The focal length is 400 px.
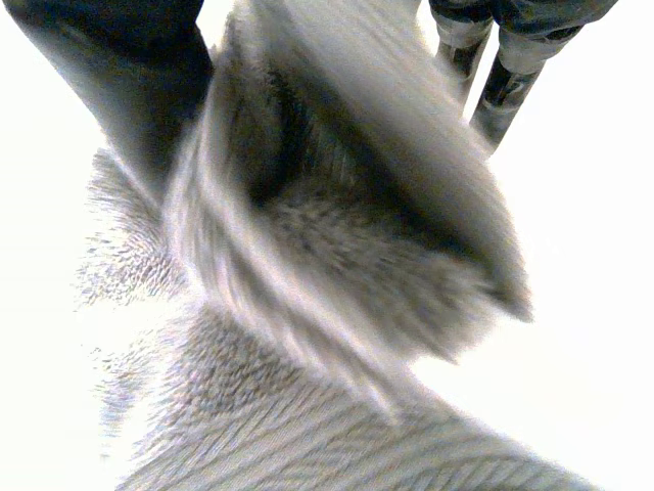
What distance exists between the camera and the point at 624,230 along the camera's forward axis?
1.748 feet

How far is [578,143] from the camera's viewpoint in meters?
0.582

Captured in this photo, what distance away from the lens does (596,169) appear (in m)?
0.564

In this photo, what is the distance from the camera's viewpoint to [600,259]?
54.5 cm

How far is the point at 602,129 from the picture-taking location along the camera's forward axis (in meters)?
0.565

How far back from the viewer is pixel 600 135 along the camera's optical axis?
22.27 inches

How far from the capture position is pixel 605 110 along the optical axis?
564 millimetres

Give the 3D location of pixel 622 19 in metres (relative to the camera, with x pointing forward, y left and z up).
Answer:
(0.564, -0.423, 0.314)

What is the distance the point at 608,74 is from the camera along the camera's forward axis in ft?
1.863

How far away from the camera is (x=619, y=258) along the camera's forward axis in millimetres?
530
